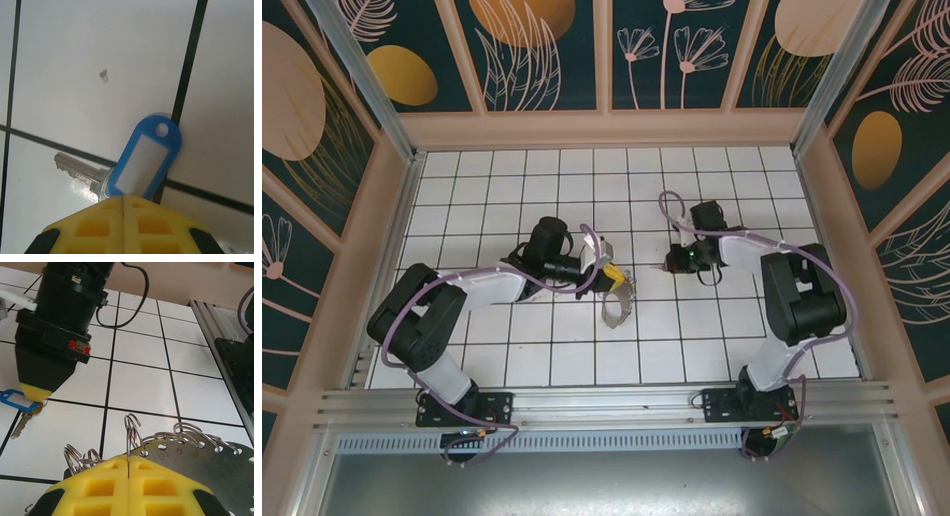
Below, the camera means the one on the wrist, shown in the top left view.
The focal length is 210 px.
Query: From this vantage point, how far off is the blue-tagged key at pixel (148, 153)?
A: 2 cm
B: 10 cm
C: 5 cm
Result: B
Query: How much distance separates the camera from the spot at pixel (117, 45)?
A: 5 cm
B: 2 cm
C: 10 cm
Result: C
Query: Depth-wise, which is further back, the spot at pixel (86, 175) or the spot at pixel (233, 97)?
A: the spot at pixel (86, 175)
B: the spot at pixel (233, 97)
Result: A
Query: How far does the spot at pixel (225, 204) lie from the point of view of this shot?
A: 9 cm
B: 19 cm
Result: A
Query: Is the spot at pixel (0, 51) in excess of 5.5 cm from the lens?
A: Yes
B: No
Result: A
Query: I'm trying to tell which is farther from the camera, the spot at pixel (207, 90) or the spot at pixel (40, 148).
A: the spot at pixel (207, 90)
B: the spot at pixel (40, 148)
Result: B
